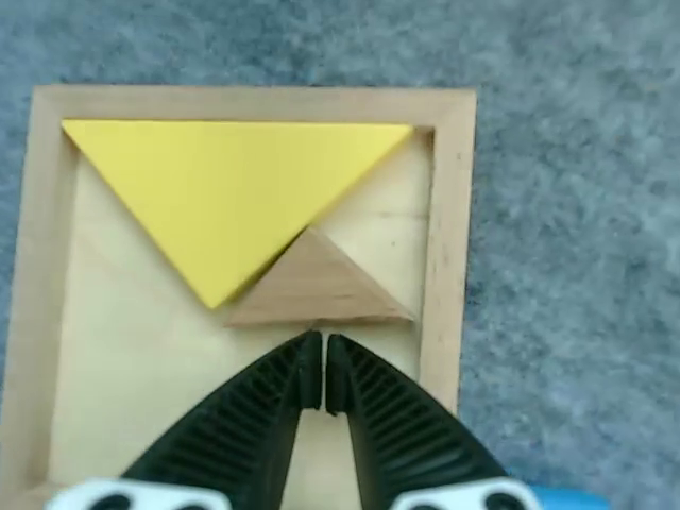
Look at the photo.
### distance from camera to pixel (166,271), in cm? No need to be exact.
Around 13 centimeters

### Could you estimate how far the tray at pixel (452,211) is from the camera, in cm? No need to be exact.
Around 12 centimeters

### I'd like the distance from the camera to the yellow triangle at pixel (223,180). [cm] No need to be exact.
Around 12 centimeters

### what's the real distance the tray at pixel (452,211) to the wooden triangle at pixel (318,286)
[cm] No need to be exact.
Around 4 centimeters

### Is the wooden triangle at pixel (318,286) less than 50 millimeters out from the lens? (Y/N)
N

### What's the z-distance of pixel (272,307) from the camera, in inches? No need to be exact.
Around 5 inches

